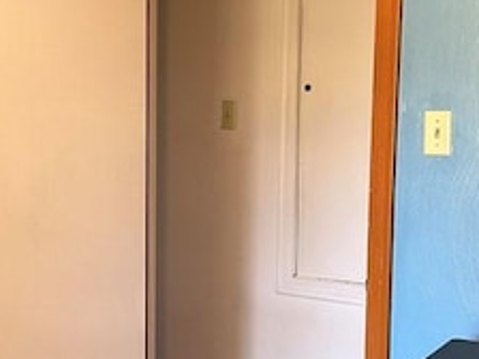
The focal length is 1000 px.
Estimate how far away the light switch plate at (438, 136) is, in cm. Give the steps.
Edges: (438, 109), (437, 157)
Physical span: about 11.4 cm
Apparent span = sqrt((438 - 437)^2 + (157 - 109)^2) = 48 px
Depth = focal length * physical span / apparent span = 1000 * 11.4 / 48 = 237.5 cm
